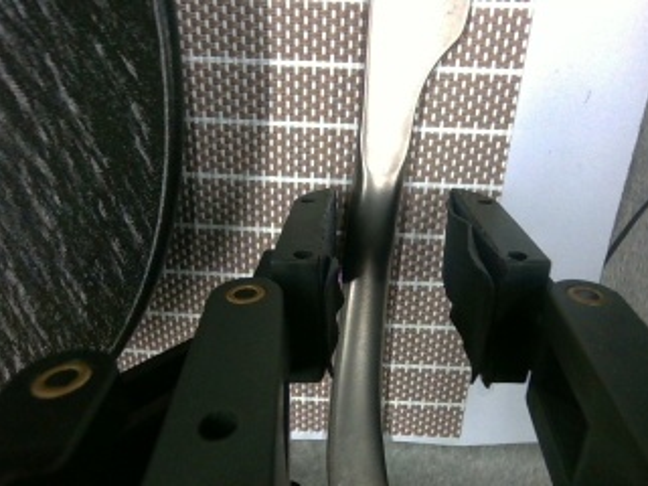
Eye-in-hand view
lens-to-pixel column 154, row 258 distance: 91 millimetres
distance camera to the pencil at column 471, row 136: Not found
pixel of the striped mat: column 268, row 122
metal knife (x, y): column 379, row 203
